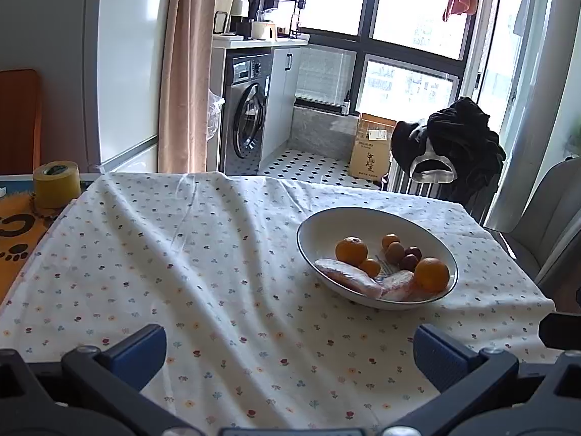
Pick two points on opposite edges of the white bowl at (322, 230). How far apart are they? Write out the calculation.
Physical size: about 20.3 cm
Opposite edges: (297, 233), (454, 285)
Apparent size = sqrt((454 - 297)^2 + (285 - 233)^2) = 165 px
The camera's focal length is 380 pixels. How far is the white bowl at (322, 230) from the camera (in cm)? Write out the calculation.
Distance = focal length * physical size / apparent size = 380 * 20.3 / 165 = 46.8 cm
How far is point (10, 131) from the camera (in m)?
0.839
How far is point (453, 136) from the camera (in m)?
1.252
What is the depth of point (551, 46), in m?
1.002
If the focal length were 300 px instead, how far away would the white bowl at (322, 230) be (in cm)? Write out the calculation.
Distance = focal length * physical size / apparent size = 300 * 20.3 / 165 = 36.9 cm
